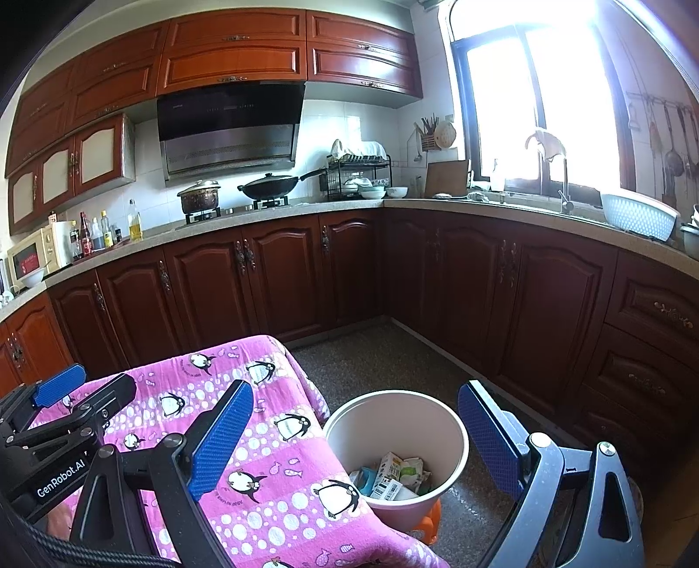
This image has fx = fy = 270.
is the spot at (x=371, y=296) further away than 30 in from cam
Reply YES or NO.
YES

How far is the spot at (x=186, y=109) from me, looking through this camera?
38.9 in

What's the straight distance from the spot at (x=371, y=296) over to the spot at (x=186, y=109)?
64.8 in

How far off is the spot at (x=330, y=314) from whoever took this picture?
62.6 in

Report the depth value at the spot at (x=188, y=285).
44.8 in

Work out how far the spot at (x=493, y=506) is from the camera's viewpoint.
24.3 in

